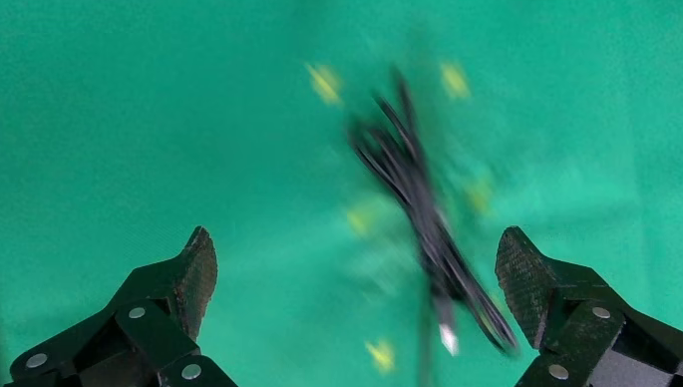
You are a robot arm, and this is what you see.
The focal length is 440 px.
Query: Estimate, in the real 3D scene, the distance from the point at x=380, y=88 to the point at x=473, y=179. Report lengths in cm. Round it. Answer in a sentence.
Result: A straight line from the point at x=380, y=88 to the point at x=473, y=179 would be 7 centimetres long.
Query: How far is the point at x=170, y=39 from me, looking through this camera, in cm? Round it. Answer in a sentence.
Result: From where the picture was taken, the point at x=170, y=39 is about 20 centimetres away.
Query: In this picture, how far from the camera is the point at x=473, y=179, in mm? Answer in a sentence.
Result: In camera coordinates, the point at x=473, y=179 has a depth of 227 millimetres.
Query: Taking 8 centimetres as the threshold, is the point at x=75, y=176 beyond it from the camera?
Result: Yep.
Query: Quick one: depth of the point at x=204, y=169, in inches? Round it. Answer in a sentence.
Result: Seen from the camera, the point at x=204, y=169 lies at a depth of 8 inches.
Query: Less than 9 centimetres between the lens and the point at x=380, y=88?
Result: Nope.
